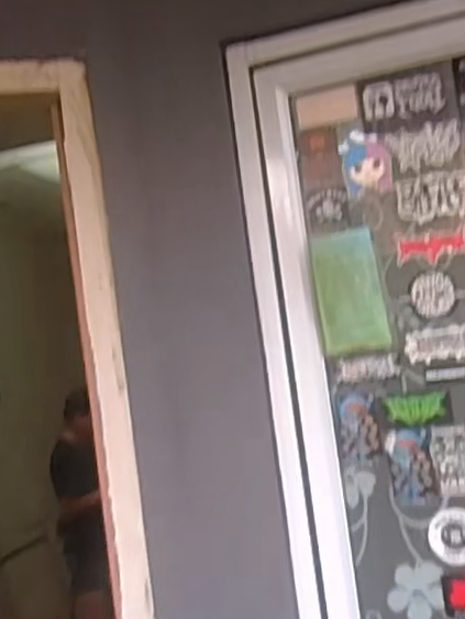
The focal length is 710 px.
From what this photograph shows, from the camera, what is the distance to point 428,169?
97.1cm

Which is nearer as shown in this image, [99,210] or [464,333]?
[464,333]

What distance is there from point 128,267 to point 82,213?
0.340ft

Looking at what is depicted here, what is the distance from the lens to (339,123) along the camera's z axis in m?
1.013

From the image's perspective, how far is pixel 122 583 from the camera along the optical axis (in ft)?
3.343

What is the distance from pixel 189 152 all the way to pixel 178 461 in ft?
1.490

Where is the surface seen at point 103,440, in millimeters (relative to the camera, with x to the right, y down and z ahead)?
(-186, 190, 1039)

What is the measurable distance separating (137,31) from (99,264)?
356mm

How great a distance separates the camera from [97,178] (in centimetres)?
107.3

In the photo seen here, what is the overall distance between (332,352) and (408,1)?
1.697 feet

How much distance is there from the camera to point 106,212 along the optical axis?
106.7cm

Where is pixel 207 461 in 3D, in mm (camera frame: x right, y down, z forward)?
(-36, 220, 1030)

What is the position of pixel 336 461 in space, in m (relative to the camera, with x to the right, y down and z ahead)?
(0.148, 0.214, 0.996)

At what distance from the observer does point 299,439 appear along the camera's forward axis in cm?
100.4

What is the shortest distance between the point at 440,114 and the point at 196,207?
0.370 meters

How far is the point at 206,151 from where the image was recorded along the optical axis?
3.453ft

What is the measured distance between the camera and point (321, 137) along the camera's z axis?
1.019m

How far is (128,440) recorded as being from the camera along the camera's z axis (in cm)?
104.3

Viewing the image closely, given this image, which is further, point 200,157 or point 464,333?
point 200,157

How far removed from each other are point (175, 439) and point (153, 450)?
36 mm
